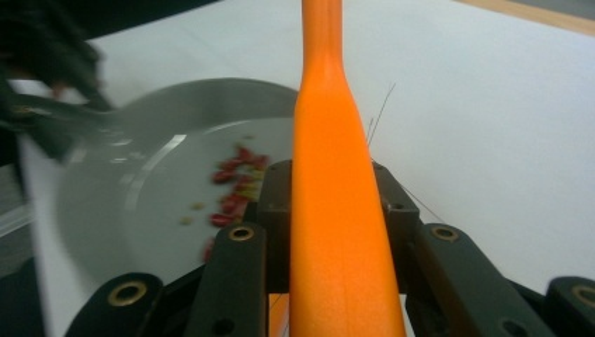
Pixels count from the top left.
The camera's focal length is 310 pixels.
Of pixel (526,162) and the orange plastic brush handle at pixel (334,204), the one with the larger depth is pixel (526,162).
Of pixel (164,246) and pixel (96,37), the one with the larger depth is pixel (96,37).
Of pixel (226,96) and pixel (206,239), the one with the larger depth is pixel (226,96).
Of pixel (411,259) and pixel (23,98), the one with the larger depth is pixel (23,98).
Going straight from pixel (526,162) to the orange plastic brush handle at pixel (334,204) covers 7.8 in.
